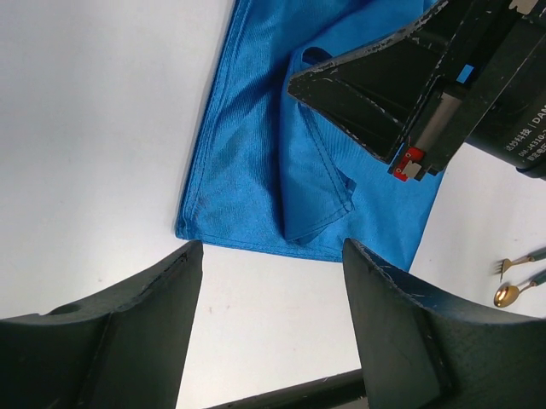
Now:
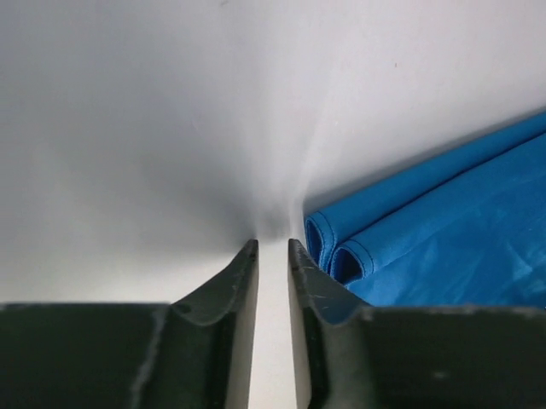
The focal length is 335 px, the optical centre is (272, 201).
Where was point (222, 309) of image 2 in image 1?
on the gripper
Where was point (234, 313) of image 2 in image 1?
on the gripper
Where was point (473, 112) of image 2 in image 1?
out of view
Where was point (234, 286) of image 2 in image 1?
on the gripper
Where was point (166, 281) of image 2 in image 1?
[186, 21]
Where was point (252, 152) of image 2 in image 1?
out of view
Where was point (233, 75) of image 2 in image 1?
out of view
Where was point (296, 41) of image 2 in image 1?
out of view
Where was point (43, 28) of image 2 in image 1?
out of view
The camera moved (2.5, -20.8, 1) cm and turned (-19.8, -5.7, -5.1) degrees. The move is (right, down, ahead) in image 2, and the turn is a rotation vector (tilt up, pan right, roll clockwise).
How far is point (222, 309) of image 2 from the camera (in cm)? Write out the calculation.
Same point in image 1: it moves with the camera, so can't triangulate
Depth by eye ≈ 7.4 cm
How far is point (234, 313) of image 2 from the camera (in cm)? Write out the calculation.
Same point in image 1: it moves with the camera, so can't triangulate
Depth by eye ≈ 6.9 cm
